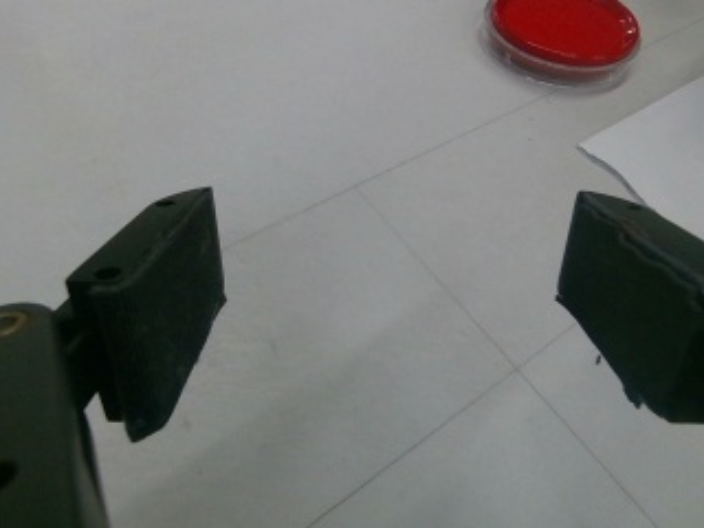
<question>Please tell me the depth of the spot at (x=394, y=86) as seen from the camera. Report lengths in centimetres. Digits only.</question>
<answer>22.9</answer>
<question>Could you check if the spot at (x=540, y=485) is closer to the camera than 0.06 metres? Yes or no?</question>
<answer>No.</answer>
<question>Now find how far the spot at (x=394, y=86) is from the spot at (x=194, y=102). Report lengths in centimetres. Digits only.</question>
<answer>9.3</answer>
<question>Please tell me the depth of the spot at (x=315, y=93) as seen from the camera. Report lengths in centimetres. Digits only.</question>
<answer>22.4</answer>
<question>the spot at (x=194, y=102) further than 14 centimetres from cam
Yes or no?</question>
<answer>Yes.</answer>
